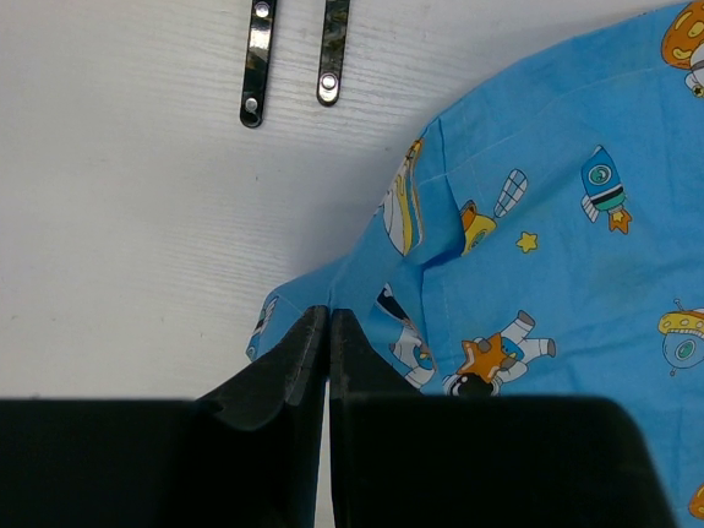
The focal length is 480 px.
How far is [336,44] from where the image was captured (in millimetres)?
245

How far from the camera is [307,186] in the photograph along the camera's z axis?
26.9 centimetres

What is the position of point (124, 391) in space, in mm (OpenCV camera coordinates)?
(-143, 80, 297)

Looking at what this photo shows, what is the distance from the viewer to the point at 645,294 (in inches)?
11.37

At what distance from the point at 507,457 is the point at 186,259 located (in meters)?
0.267

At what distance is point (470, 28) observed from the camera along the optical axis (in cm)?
25.0

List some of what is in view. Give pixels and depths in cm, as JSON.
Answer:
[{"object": "placemat", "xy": [574, 243], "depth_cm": 27.9}]

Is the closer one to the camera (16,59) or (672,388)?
(16,59)

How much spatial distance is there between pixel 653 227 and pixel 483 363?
127 millimetres

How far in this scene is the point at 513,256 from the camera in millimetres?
280

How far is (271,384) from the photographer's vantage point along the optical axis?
0.282ft

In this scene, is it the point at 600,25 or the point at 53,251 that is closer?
the point at 600,25

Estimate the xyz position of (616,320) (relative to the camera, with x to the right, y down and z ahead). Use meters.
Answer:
(0.162, 0.035, 0.292)

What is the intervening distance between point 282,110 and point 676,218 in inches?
9.22

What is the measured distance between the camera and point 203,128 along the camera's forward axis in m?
0.259

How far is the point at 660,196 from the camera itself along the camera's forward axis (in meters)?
0.273

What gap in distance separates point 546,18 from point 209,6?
17.6 centimetres

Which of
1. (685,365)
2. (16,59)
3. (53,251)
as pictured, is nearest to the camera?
(16,59)
